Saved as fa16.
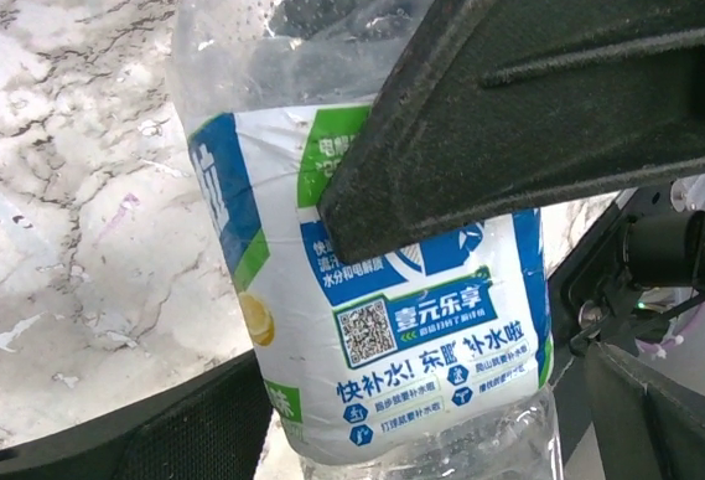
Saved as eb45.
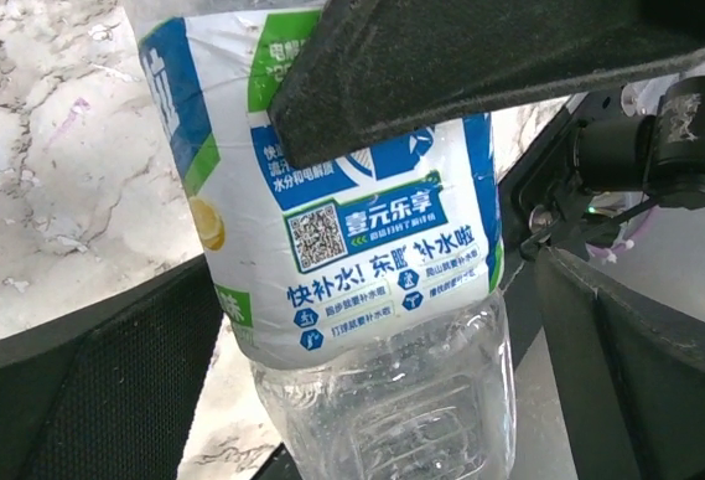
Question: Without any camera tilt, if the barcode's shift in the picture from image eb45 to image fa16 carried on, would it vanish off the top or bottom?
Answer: bottom

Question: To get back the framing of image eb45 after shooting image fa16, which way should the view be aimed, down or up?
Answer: down

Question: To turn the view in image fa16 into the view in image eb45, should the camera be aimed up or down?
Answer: down

